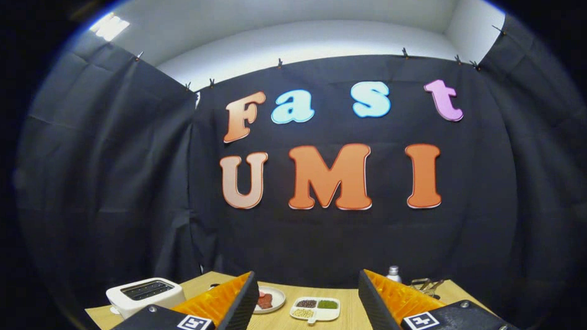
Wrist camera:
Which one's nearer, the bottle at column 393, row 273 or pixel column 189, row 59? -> Depth-wise, of the bottle at column 393, row 273 and pixel column 189, row 59, the nearer is the bottle at column 393, row 273.
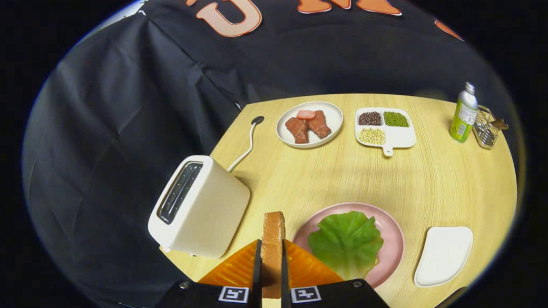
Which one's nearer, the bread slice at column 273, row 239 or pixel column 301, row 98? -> Depth-wise, of the bread slice at column 273, row 239 and pixel column 301, row 98, the nearer is the bread slice at column 273, row 239.
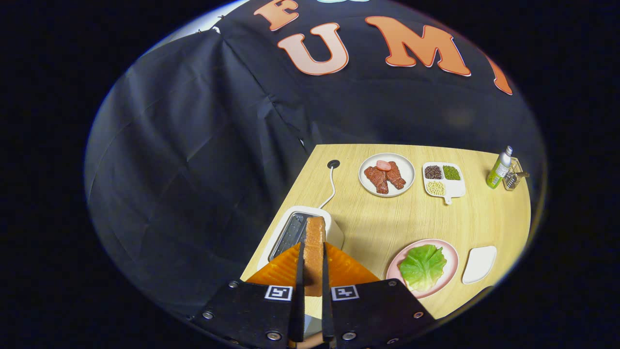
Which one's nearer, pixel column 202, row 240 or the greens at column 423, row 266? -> Depth-wise, of pixel column 202, row 240 and the greens at column 423, row 266, the nearer is the greens at column 423, row 266.
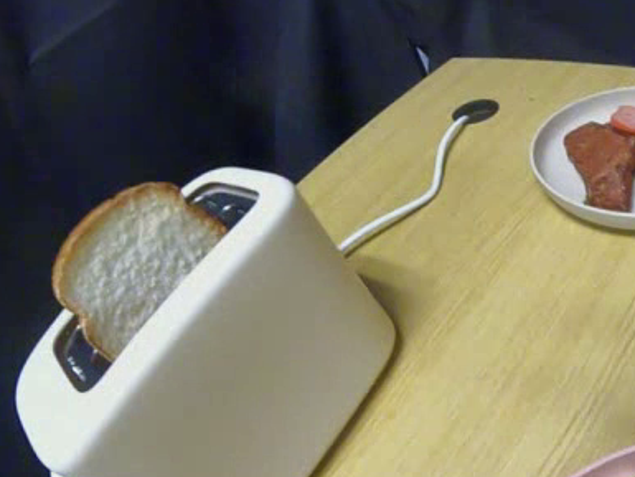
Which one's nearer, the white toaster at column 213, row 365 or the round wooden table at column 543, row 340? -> Depth-wise, of the white toaster at column 213, row 365 and the round wooden table at column 543, row 340, the nearer is the white toaster.
